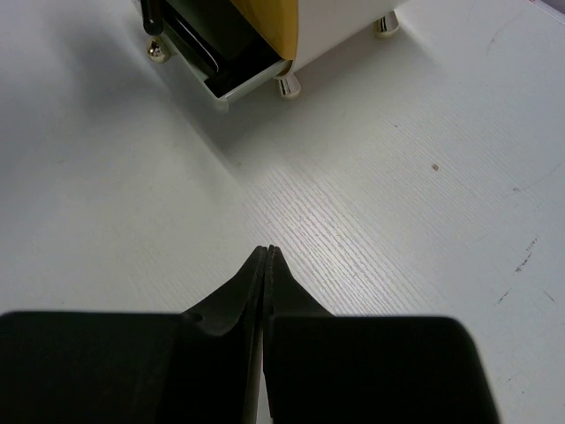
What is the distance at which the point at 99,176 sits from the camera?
34.7 cm

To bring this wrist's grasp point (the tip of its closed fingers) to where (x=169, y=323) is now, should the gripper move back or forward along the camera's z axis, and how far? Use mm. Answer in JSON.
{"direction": "back", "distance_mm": 116}

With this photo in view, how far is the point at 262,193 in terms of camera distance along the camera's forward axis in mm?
330

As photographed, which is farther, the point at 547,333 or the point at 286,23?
the point at 547,333

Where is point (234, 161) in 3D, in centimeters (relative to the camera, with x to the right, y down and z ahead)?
(-4.8, -5.5, 34.1)

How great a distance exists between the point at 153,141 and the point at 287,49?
0.179 m

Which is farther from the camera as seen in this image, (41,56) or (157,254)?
(41,56)

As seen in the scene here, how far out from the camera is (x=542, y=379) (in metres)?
0.271

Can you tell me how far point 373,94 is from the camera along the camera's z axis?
1.155 ft

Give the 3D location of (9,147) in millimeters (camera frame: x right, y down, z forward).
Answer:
(-292, -74, 364)

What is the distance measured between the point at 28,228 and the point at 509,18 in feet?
1.784

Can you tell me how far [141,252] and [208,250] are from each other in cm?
6.4

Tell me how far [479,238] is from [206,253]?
24.6 cm

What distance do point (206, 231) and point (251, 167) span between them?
2.99 inches

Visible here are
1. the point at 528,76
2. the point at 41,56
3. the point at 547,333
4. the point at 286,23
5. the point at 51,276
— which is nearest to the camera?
the point at 286,23

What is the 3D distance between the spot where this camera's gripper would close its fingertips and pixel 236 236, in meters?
0.175

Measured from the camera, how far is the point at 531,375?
27.2 cm

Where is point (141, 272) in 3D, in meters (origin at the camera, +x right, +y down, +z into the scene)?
(-0.130, 0.051, 0.317)

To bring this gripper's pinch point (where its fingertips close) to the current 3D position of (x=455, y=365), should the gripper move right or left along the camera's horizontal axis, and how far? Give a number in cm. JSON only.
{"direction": "right", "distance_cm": 2.2}

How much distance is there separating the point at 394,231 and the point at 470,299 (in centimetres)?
8.4

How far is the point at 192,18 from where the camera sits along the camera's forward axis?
34.5cm

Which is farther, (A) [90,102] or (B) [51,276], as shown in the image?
(A) [90,102]

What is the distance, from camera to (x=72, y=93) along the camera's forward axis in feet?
1.241

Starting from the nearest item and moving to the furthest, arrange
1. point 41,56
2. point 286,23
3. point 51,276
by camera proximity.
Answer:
point 286,23
point 51,276
point 41,56

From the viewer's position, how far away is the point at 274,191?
12.99 inches

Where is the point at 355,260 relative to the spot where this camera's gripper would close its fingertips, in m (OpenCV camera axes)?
(0.071, 0.021, 0.158)

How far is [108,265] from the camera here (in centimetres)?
32.1
